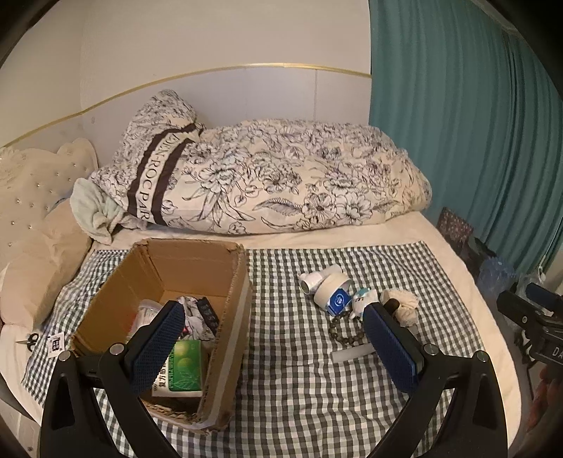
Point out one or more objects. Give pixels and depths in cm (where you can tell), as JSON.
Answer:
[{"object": "rolled floral duvet", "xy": [264, 179], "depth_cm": 58.9}, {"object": "green packet", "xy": [183, 369], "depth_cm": 24.0}, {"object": "dark bead bracelet", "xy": [343, 327]}, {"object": "open cardboard box", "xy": [243, 302], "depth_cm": 32.8}, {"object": "blue label", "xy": [339, 302], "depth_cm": 40.8}]

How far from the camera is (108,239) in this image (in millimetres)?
602

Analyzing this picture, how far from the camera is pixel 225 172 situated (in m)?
0.583

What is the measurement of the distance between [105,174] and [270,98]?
3.038 ft

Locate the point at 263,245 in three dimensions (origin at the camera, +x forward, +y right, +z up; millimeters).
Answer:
(594, -26, -9)

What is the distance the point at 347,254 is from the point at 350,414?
383 millimetres

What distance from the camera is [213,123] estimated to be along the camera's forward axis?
1113 millimetres

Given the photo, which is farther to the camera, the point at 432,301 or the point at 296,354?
the point at 432,301

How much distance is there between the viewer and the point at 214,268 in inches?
15.41

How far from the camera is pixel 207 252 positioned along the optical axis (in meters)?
0.369

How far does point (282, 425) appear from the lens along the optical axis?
239mm

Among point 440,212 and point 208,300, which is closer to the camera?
point 208,300

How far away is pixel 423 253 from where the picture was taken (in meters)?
0.507

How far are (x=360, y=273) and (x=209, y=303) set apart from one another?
0.351 m

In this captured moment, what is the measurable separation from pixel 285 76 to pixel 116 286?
1.228 metres

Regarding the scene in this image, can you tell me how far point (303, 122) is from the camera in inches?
31.44

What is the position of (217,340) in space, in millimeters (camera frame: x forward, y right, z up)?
(215, -60, -107)

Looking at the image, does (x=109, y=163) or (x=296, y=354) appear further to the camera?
(x=109, y=163)
